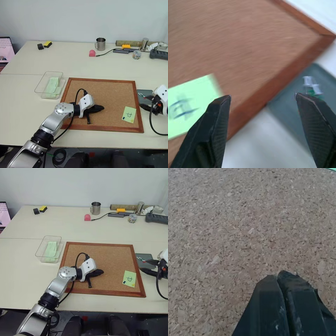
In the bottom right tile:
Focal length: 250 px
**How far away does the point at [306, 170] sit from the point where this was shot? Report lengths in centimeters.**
16.6 centimeters

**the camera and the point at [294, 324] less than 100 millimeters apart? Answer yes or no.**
Yes

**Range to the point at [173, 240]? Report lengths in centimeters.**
12.9 centimeters

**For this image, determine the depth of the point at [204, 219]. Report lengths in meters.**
0.139 meters

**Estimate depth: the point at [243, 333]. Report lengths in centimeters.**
6.8 centimeters

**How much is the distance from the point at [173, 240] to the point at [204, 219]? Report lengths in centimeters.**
2.1 centimeters

